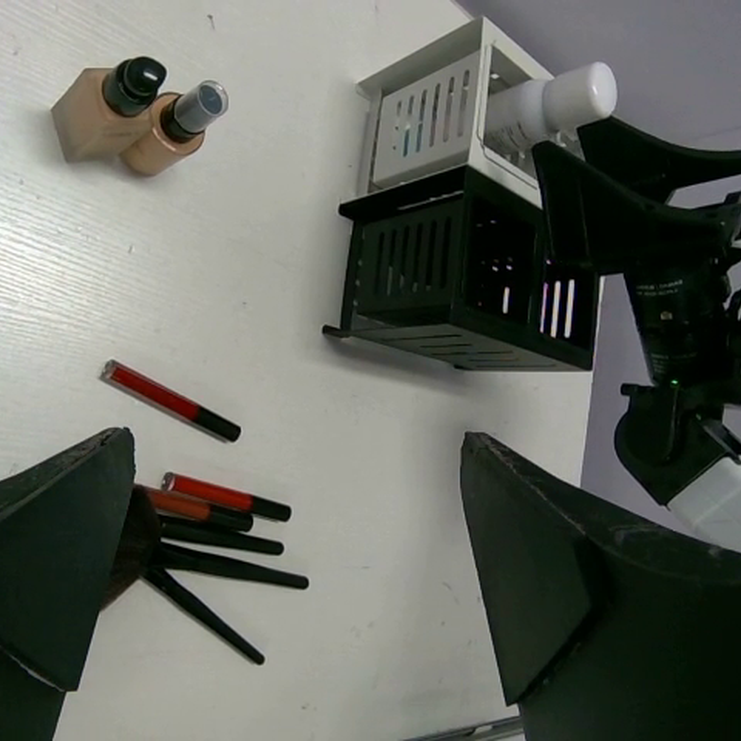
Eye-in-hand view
Q1. Is the white cylinder at 524,115 lost if only the right half of the frame is kept?
A1. No.

Q2. Suppose the white cylinder at 524,115 were carried across to the other side of the gripper. Would the gripper then be to the left of it, as the camera sees it?
A2. No.

